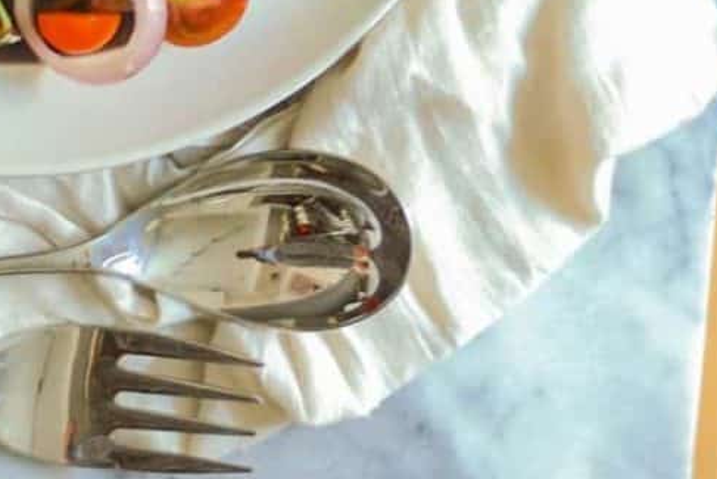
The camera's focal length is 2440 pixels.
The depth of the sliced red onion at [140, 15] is sixty-seven centimetres.
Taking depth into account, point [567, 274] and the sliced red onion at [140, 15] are seventeen centimetres apart.
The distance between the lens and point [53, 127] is sixty-eight centimetres.
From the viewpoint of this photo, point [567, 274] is seventy-five centimetres away.
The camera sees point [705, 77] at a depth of seventy-three centimetres.
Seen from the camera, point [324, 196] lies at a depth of seventy centimetres.
